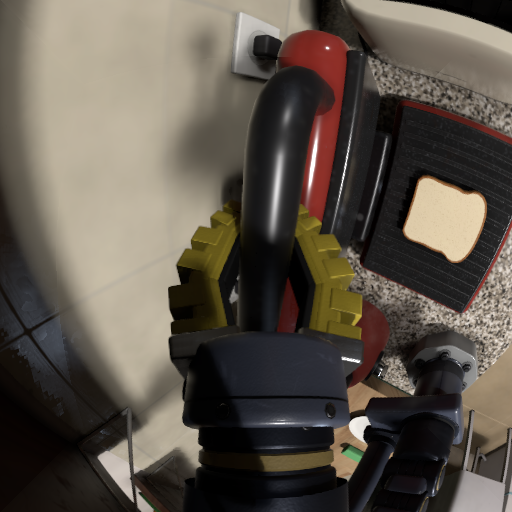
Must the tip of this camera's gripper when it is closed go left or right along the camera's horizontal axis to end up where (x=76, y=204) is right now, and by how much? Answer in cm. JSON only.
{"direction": "left", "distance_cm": 16.4}

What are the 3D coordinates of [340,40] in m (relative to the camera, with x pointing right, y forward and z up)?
(0.045, 0.096, 0.116)

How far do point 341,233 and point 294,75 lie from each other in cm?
14.4

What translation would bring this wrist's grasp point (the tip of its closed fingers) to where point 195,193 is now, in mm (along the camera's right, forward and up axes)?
(-78, 177, 66)

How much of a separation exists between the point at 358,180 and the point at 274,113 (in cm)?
16.3

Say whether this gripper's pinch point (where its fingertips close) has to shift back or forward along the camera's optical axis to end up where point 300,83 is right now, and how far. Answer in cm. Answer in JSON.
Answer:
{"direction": "back", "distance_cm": 5.2}

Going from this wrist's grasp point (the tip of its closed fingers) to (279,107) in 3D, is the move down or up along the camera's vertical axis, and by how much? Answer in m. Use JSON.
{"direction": "up", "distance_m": 0.036}

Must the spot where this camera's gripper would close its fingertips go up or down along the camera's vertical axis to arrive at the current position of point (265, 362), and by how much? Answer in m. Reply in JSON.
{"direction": "down", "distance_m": 0.035}

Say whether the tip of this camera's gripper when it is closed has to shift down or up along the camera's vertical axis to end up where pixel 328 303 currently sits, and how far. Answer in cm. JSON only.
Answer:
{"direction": "down", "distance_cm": 2.6}

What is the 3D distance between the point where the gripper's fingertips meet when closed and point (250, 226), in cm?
3.1

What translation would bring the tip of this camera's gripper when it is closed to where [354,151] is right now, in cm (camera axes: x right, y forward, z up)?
(5.4, 1.2, 5.2)

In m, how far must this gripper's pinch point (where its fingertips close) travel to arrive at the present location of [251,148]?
0.052

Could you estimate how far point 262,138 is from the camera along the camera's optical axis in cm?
7.4

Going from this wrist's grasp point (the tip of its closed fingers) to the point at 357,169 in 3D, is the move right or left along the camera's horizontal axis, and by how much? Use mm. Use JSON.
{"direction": "right", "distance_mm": 73}

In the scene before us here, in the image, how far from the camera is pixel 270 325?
0.118 meters

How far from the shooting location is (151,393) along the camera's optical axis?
38.9 cm

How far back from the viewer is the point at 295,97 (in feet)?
0.226

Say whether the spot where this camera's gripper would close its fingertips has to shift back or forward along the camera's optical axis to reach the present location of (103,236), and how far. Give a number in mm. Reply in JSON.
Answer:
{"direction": "forward", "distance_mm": 98}

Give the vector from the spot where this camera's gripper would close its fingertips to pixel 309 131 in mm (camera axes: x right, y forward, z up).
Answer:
(13, -46, 31)

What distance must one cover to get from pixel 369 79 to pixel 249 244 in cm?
13.5
